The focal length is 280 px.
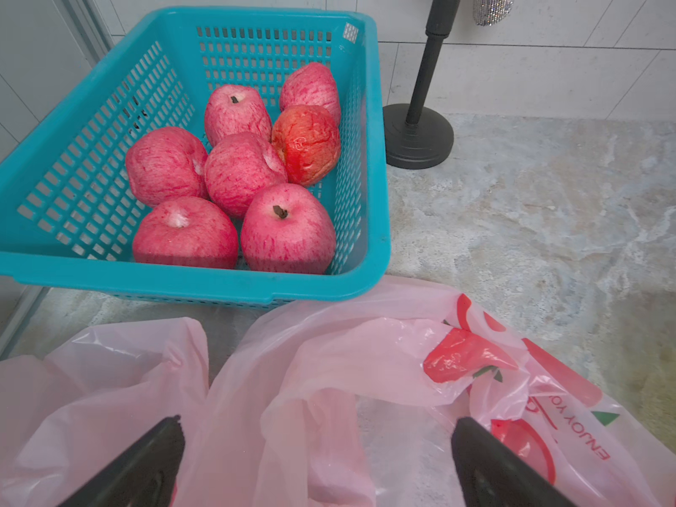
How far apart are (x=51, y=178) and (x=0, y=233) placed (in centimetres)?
6.3

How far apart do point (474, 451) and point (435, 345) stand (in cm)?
10.1

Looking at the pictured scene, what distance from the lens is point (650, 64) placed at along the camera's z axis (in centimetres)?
40.3

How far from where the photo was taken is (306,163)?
28.3 cm

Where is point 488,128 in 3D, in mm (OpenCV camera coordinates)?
(200, -156, 400)

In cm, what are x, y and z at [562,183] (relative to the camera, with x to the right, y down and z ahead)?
(25.6, -7.4, 34.5)

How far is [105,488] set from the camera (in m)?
0.06

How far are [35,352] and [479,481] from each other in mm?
322

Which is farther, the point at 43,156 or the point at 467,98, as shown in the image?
the point at 467,98

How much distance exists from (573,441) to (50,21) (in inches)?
23.86

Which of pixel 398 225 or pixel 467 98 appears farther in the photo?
pixel 467 98

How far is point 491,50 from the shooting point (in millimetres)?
391

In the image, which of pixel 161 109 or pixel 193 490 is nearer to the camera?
pixel 193 490

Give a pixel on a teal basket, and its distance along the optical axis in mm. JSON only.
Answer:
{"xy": [57, 271], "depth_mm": 140}

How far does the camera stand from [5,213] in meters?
0.17

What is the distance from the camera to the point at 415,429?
0.20 metres

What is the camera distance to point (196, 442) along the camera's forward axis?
0.14m

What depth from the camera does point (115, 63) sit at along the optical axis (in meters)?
0.27
